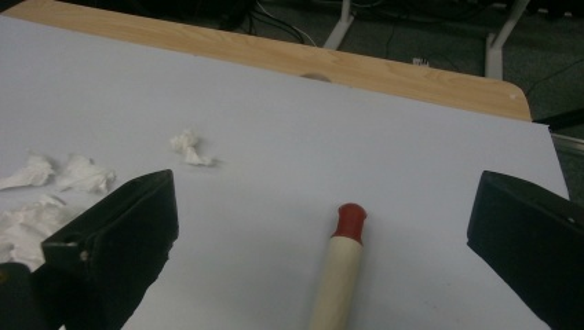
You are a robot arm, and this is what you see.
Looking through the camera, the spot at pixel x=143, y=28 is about 46.2 cm away.
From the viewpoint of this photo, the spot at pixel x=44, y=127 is 30.4 cm away.
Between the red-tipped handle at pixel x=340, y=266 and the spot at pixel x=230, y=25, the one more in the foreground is the red-tipped handle at pixel x=340, y=266.
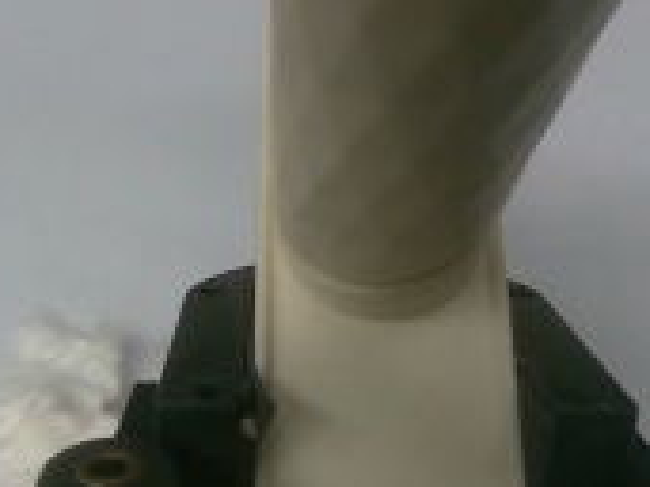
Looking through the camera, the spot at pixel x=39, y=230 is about 28.5 cm away.
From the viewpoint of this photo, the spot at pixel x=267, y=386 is 8.4 cm away.
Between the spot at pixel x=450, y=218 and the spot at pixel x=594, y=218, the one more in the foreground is the spot at pixel x=450, y=218.
